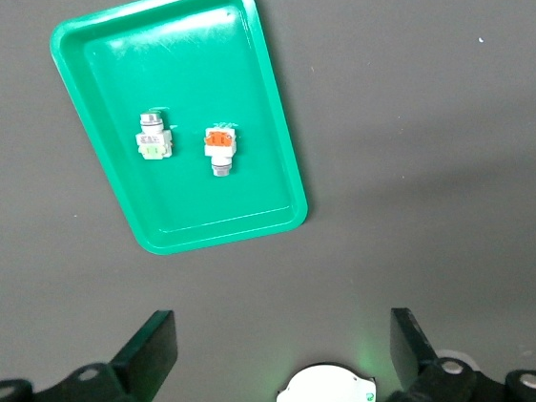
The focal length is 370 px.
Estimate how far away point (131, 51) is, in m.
0.477
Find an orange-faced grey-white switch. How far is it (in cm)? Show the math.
Position in the image: (220, 148)
Opposite edges: (220, 127), (220, 176)
Size in the image = 176 − 127 = 49 px
True size ≈ 6.8 cm
Distance from the camera = focal length × true size / size in the image = 370 × 6.8 / 49 = 51.3 cm
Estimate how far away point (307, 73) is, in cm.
48.1
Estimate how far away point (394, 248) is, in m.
0.577
